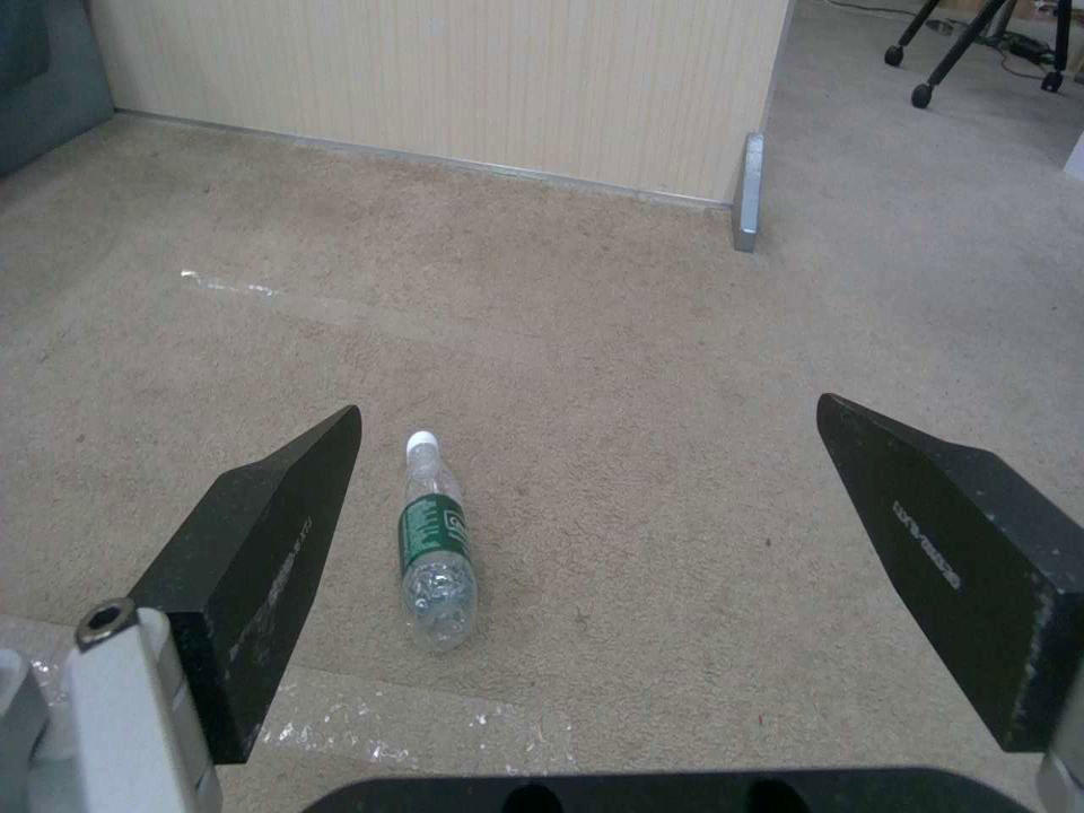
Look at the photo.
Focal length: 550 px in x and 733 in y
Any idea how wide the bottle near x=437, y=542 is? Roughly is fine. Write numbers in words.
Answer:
six centimetres
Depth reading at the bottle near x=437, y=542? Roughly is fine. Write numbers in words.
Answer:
forty-five centimetres
